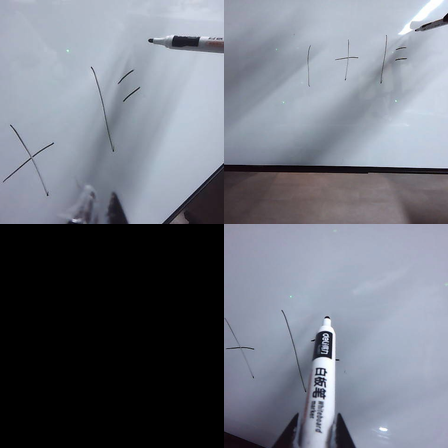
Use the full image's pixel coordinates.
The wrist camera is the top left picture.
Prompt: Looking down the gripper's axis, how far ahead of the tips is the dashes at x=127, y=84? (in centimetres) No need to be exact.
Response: Approximately 24 cm.

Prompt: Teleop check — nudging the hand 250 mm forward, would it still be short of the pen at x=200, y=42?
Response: No.

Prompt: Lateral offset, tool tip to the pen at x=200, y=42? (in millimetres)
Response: 80 mm right, approximately.

